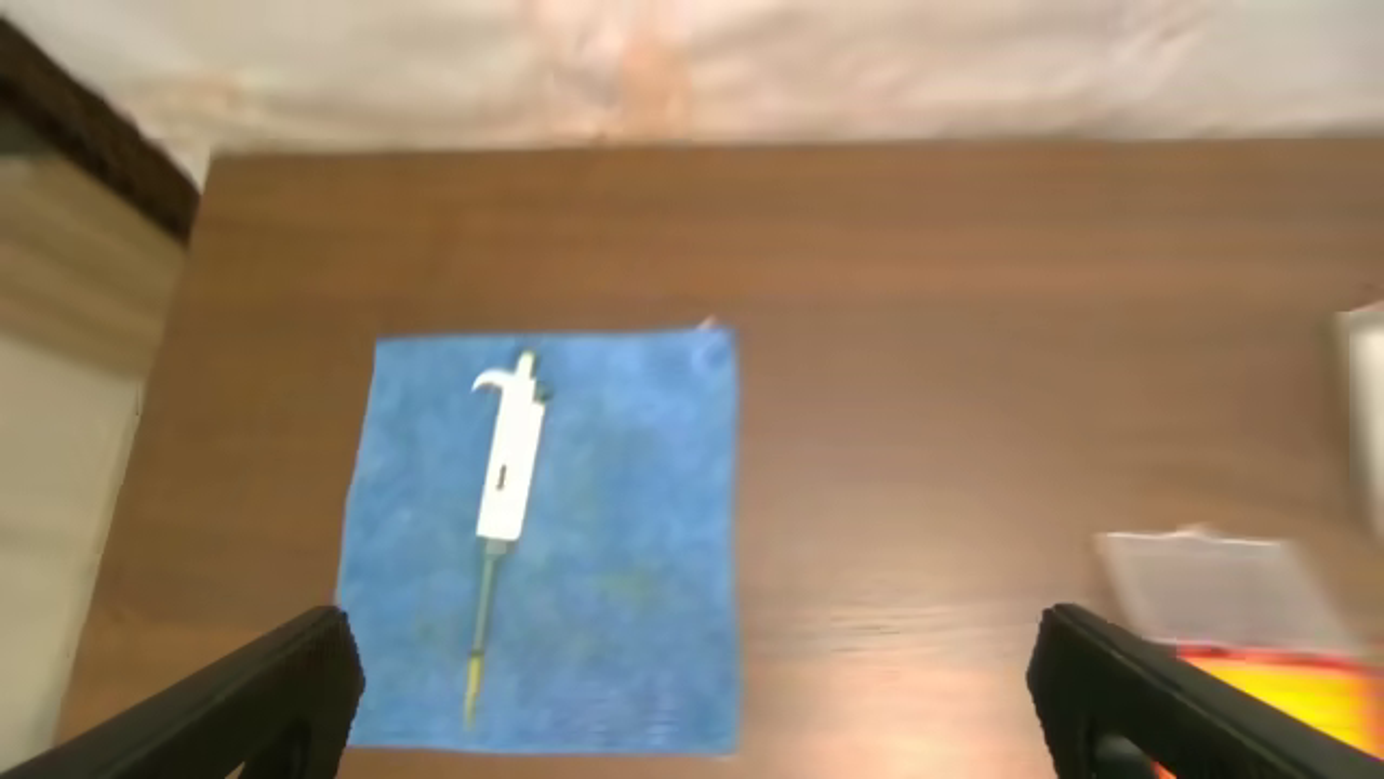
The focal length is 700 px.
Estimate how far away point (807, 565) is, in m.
0.51
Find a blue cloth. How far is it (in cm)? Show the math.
Position in the image: (630, 561)
Opposite edges: (342, 544), (729, 541)
Apparent size = sqrt((729 - 342)^2 + (544 - 541)^2) = 387 px
Actual size ≈ 29.3 cm
Distance from the camera = focal length * actual size / apparent size = 700 * 29.3 / 387 = 53.0 cm
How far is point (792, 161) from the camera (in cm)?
61.6
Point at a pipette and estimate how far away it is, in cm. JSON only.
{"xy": [507, 466], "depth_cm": 52.3}
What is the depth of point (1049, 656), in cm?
8.7
